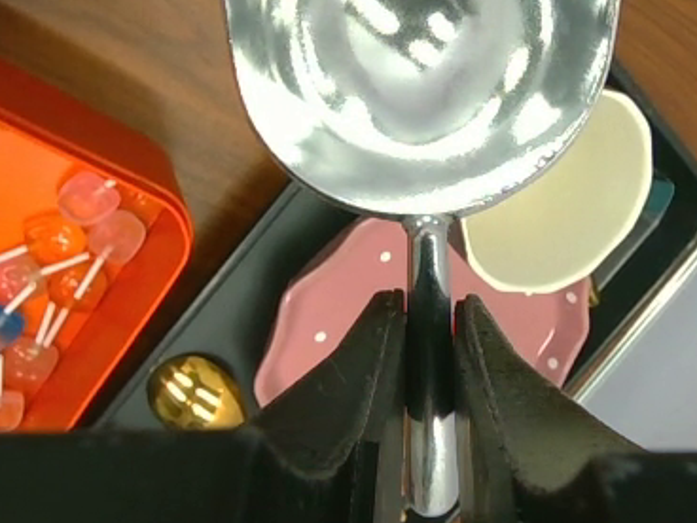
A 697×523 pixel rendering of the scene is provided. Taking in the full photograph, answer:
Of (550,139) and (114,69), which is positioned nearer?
(550,139)

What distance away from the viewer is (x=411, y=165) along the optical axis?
4.56 inches

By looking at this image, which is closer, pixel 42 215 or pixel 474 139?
pixel 474 139

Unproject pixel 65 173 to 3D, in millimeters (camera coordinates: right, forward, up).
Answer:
(-114, 314, 36)

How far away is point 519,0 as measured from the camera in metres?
0.104

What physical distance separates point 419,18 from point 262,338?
0.976 ft

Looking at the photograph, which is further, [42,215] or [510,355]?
[42,215]

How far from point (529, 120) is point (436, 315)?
3.7 centimetres

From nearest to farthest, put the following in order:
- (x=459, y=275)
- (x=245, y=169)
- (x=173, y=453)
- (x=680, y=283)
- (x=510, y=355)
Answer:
(x=173, y=453) → (x=510, y=355) → (x=245, y=169) → (x=459, y=275) → (x=680, y=283)

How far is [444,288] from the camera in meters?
0.129

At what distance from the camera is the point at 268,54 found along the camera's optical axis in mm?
108

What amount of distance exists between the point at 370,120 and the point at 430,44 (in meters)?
0.015

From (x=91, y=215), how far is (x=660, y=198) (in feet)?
1.046

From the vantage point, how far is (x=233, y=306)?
373mm

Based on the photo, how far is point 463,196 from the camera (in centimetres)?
11.9

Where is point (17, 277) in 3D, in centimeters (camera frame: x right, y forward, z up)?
(-13.5, 32.5, -0.6)

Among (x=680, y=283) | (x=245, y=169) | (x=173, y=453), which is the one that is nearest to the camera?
(x=173, y=453)

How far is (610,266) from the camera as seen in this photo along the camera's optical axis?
1.492 ft

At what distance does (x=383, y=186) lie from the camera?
11.8 cm

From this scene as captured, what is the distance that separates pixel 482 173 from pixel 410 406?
4.2 cm

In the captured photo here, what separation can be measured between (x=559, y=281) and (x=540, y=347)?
0.172m

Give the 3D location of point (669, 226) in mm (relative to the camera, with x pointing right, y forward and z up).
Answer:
(200, 444, 21)

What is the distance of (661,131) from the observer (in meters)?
0.392
